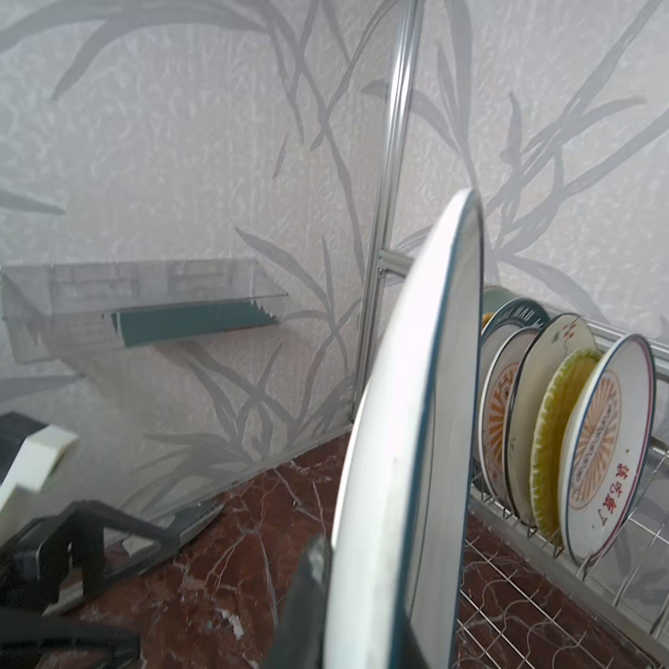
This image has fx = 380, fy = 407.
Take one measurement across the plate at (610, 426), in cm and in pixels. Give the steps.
Actual span ≈ 19.2 cm
Opposite edges: (574, 560), (634, 334)
Span in pixels = √((634 − 574)² + (560 − 334)²) = 234 px
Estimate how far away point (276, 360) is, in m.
0.804
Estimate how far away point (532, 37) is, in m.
0.567
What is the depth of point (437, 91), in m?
0.697
